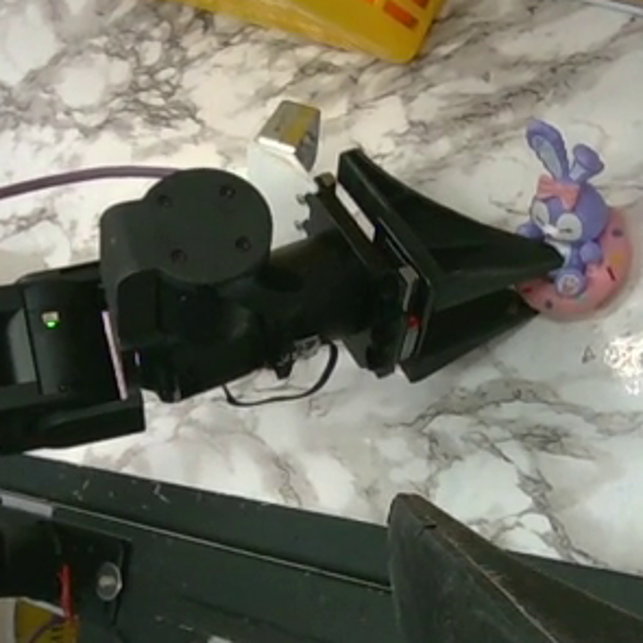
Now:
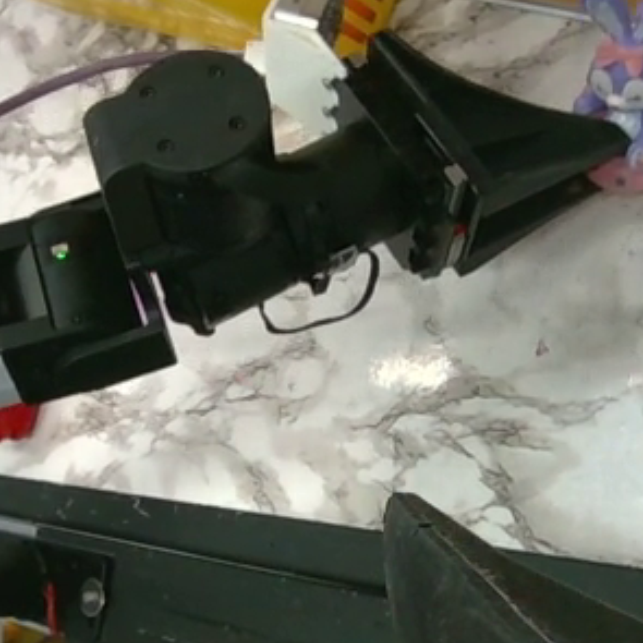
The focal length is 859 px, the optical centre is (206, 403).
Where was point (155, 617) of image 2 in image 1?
[173, 605]
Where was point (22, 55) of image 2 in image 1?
[51, 23]
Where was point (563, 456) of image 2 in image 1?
[606, 466]
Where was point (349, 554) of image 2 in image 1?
[376, 552]
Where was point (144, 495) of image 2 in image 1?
[166, 481]
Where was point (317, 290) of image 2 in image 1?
moved
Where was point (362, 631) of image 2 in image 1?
[388, 630]
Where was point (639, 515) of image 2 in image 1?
out of view
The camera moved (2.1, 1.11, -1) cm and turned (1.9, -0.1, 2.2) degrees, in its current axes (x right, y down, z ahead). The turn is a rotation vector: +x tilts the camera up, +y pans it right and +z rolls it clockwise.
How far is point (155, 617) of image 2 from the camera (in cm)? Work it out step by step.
Same point in image 1: (173, 605)
Lens distortion: small
Corrected for the turn = (173, 605) rotated by (-1.9, 0.1, -2.2) degrees = (183, 636)
Disparity in x = 183 - 155 = 28 px
Pixels from centre = 183 - 206 = -23 px
Depth = (focal length · move right - pixels from centre · move ahead) / disparity = (859 · 2.1 - (-23) · (-1)) / 28 = (1803.9 - 23) / 28 = 1780.9 / 28 = 63.6 cm
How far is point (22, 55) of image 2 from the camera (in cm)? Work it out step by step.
Same point in image 1: (51, 23)
Lens distortion: small
Corrected for the turn = (51, 23) rotated by (-1.9, 0.1, -2.2) degrees = (41, 63)
Disparity in x = 41 - 22 = 19 px
Pixels from centre = 41 - 206 = -165 px
Depth = (focal length · move right - pixels from centre · move ahead) / disparity = (859 · 2.1 - (-165) · (-1)) / 19 = (1803.9 - 165) / 19 = 1638.9 / 19 = 86.3 cm
